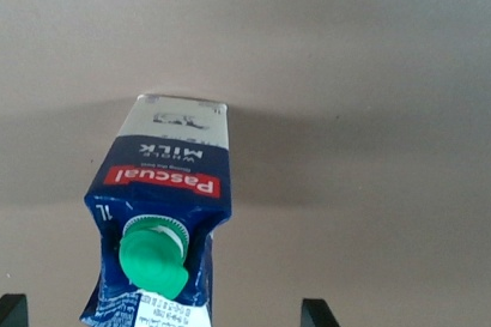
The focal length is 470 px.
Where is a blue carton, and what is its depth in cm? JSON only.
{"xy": [157, 198], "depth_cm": 21.3}
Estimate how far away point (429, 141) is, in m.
0.400
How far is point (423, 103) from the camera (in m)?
0.389
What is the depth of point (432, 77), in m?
0.381
